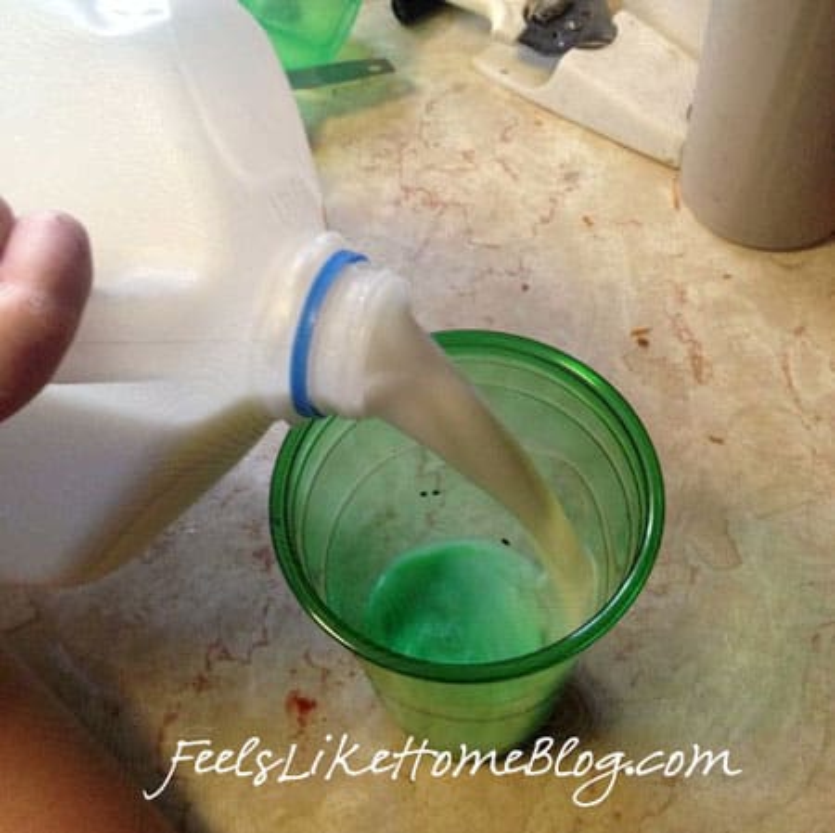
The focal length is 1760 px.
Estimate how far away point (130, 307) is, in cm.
39.6
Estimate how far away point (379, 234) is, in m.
0.62
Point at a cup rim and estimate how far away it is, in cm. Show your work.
Position in the image: (552, 650)
Opposite edges: (299, 602), (655, 453)
Span in the image = sqrt((655 - 299)**2 + (602 - 453)**2) = 386 px
Actual span ~ 9.5 cm
Distance from the camera = focal length * actual span / span in the image = 1760 * 9.5 / 386 = 43.3 cm
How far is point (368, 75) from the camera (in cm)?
67.0
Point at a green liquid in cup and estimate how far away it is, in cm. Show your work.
Position in the image: (459, 603)
Opposite edges: (368, 603), (544, 605)
Span in the image = sqrt((544 - 368)**2 + (605 - 603)**2) = 176 px
Actual span ~ 5.1 cm
Distance from the camera = focal length * actual span / span in the image = 1760 * 5.1 / 176 = 51.0 cm
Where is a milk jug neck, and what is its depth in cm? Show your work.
Position in the image: (342, 334)
Opposite edges: (314, 416), (366, 258)
Span in the image = sqrt((366 - 314)**2 + (416 - 258)**2) = 166 px
Actual span ~ 3.7 cm
Distance from the camera = focal length * actual span / span in the image = 1760 * 3.7 / 166 = 39.2 cm
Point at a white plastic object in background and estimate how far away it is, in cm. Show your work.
Position in the image: (609, 86)
Opposite edges: (475, 58), (689, 102)
Span in the image = sqrt((689 - 475)**2 + (102 - 58)**2) = 218 px
Actual span ~ 7.9 cm
Distance from the camera = focal length * actual span / span in the image = 1760 * 7.9 / 218 = 63.8 cm
